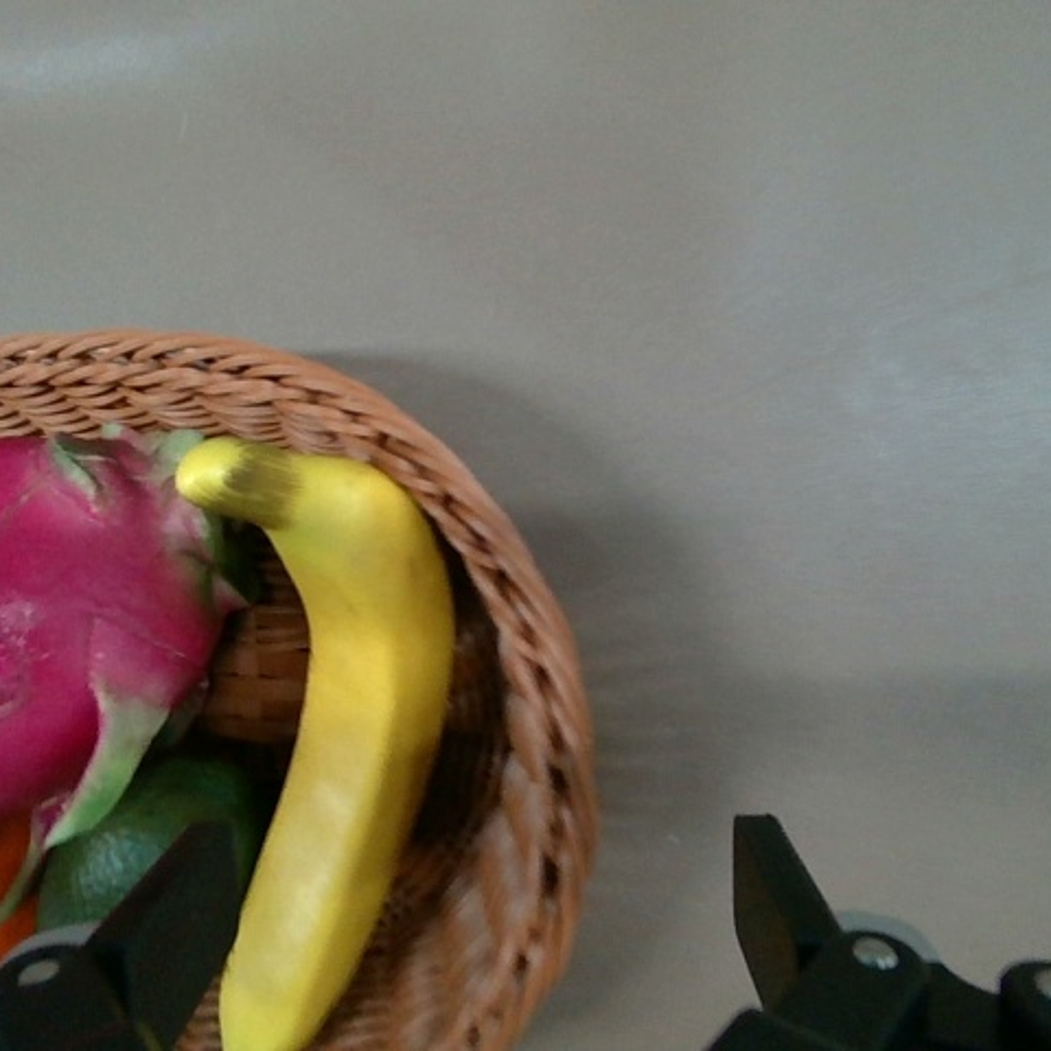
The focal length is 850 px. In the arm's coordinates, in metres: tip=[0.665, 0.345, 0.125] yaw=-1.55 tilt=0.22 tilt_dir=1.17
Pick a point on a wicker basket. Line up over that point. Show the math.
Wicker basket: at (471, 946)
Going straight down, the gripper lands at: (544, 750)
Error right in the image ≈ -0.025 m
Error up in the image ≈ -0.062 m
Image right, in the arm's axes = (cos(yaw), sin(yaw)) = (cos(-1.55), sin(-1.55)) = (0.021, -1.000)
Image up, in the arm's axes = (-sin(yaw), cos(yaw)) = (1.000, 0.021)
Move = error right × image right + error up × image up = -0.025 × (0.021, -1.000) + (-0.062) × (1.000, 0.021) = (-0.063, 0.024) m
New position = tip + move = (0.665, 0.345) + (-0.063, 0.024) = (0.602, 0.369) m
Distance to move = √((-0.063)² + 0.024²) = 0.067 m
Lined up before the move (within 0.02 m)? 0.067 ≥ 0.02, so no
